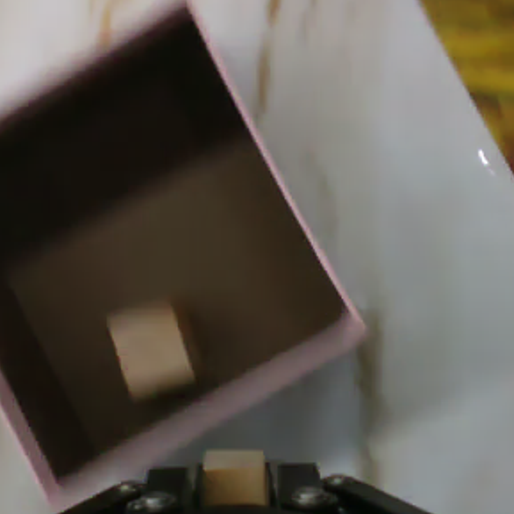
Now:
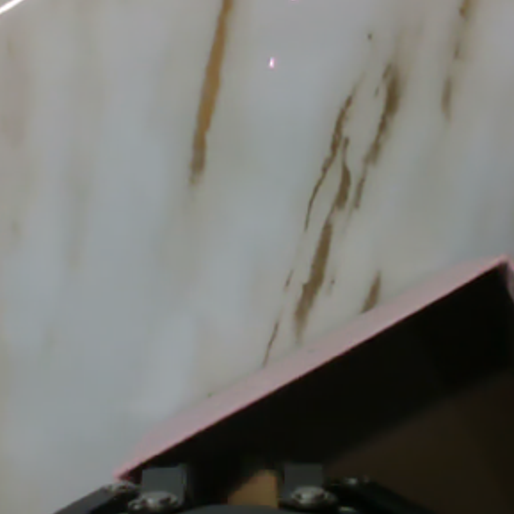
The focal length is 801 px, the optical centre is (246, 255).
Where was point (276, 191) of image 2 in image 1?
out of view
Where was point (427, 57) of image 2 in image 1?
out of view
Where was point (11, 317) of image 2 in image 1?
out of view
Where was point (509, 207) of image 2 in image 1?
[257, 4]
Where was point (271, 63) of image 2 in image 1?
out of view
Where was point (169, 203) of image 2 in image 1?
out of view
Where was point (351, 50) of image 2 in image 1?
out of view
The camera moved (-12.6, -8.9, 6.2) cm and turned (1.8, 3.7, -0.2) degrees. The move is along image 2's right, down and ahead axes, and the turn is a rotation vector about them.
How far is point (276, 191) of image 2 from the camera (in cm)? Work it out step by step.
Match in image 1: out of view, so can't triangulate
Depth by eye: about 32.8 cm
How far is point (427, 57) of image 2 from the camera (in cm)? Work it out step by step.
Match in image 1: out of view, so can't triangulate
Depth by eye: about 32.8 cm
